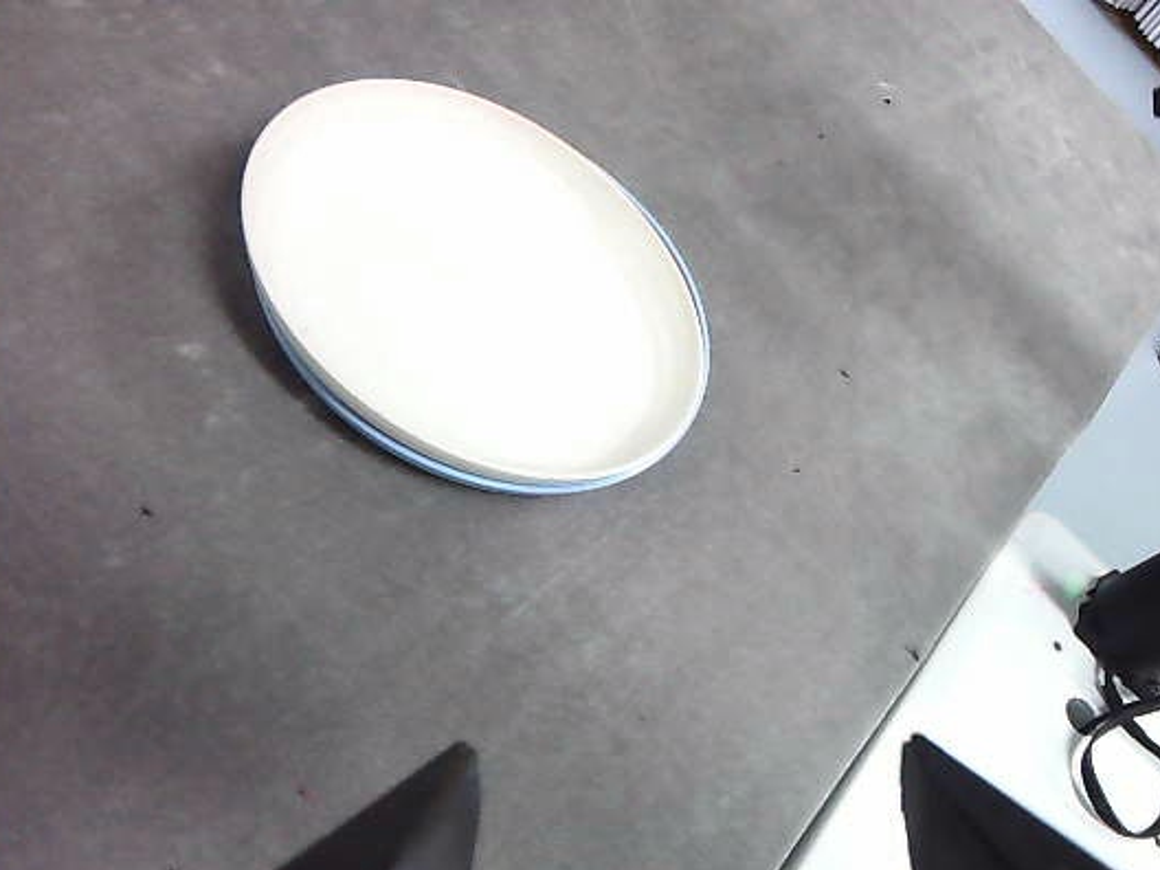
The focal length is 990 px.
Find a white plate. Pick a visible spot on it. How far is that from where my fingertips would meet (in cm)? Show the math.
Where the fingertips would meet: at (701, 768), depth ≈ 12.3 cm
White plate: at (473, 286), depth ≈ 44.9 cm
Forward = object depth − fingertip depth = 44.9 − 12.3 = 32.6 cm
Right of the fingertips ≈ -10.0 cm
Down from the fingertips ≈ -13.8 cm
Distance = √(forward² + right² + down²) = √(32.6² + (-10.0)² + (-13.8)²) = 36.8 cm
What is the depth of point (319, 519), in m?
0.371
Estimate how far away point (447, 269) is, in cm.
44.6
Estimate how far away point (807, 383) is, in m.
0.531
